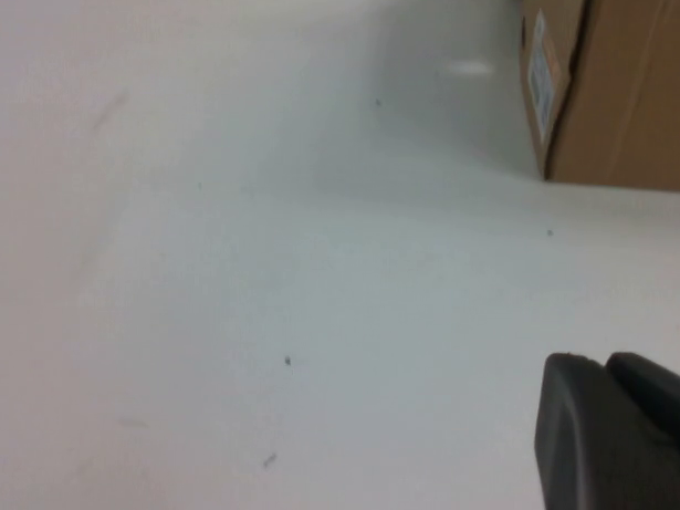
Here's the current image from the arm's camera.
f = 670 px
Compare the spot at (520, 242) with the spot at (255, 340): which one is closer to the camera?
the spot at (255, 340)
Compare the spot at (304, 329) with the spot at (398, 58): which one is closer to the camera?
the spot at (304, 329)
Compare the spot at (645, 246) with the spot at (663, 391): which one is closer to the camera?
the spot at (663, 391)
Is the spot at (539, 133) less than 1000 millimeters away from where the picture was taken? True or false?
true
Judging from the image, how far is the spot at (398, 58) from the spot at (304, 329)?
309 millimeters
